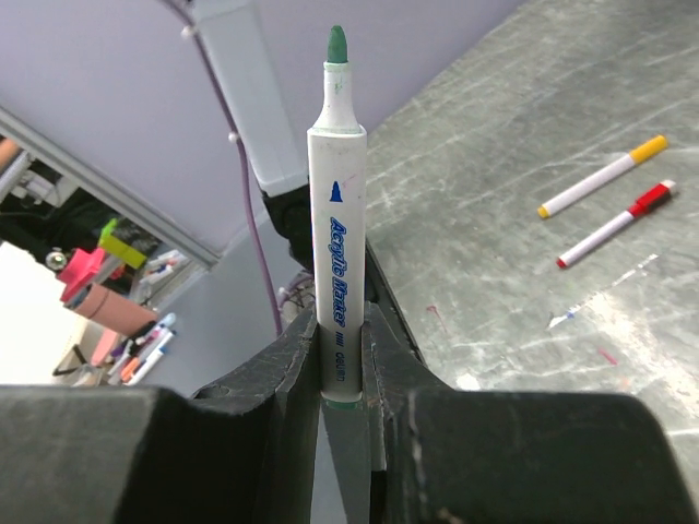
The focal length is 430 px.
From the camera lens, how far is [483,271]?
1.422 ft

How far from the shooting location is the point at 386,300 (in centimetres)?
49.3

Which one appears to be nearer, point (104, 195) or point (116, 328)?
point (104, 195)

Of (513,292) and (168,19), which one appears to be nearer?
(513,292)

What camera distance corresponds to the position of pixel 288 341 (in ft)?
0.342

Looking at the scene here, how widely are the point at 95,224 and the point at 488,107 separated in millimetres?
1226

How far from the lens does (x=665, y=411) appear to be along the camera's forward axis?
0.910 feet

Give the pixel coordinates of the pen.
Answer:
[340,218]

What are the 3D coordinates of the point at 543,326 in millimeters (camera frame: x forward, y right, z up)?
(361, 157, -57)

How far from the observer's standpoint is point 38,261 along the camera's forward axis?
4.199ft

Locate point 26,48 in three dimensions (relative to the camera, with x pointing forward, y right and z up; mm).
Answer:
(583, -455, 290)

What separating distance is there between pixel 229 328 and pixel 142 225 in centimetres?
25.6

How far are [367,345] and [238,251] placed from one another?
0.739 m

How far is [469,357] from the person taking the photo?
38.8cm

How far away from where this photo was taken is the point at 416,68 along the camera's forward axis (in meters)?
0.738

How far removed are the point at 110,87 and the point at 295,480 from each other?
2.372 feet

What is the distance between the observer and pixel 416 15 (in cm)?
69.1

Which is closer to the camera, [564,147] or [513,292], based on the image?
[513,292]
